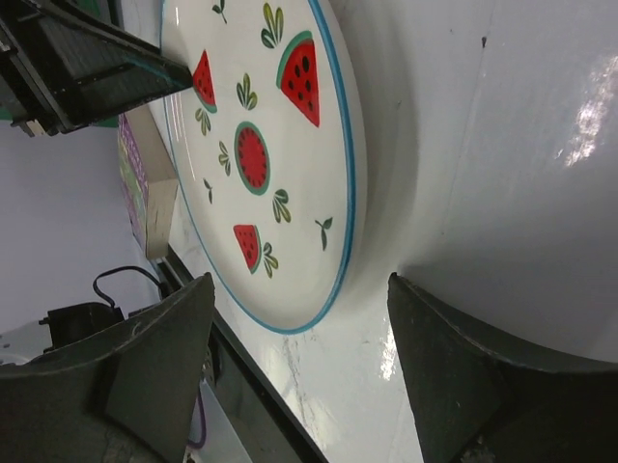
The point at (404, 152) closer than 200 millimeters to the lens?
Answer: Yes.
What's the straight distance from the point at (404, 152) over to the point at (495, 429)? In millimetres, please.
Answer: Approximately 91 millimeters.
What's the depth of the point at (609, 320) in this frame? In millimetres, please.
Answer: Approximately 92 millimeters.
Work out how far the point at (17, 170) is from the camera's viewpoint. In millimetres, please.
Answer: Approximately 578 millimeters.
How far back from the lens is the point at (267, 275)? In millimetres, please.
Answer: Approximately 239 millimeters.
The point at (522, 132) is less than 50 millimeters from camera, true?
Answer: No.
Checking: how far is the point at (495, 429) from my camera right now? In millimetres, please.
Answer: Approximately 67 millimeters.
